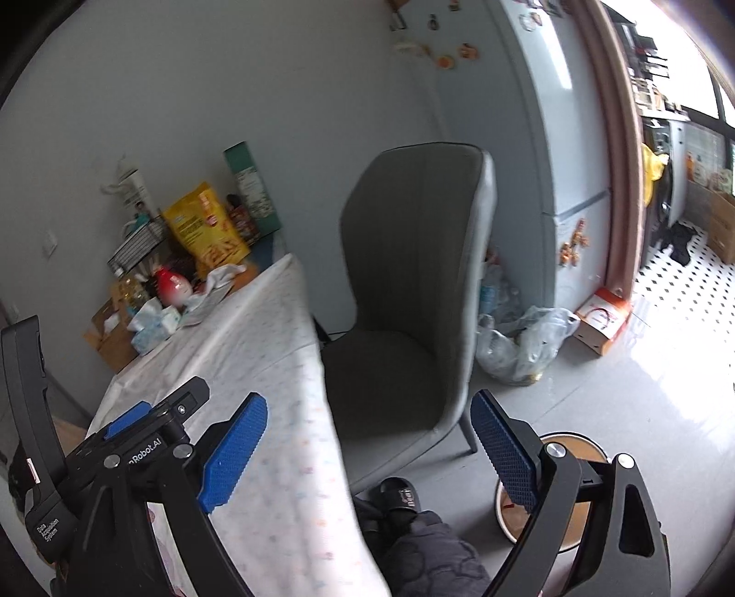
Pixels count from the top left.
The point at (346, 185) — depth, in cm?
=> That's 100.7 centimeters.
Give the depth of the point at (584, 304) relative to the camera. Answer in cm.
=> I'd say 95.6 centimeters.
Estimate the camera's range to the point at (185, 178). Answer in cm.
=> That's 80.6 centimeters.
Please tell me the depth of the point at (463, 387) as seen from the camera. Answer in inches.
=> Looks like 18.5 inches.
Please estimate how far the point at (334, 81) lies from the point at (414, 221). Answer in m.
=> roughly 0.741 meters
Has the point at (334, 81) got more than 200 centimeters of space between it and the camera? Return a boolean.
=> False
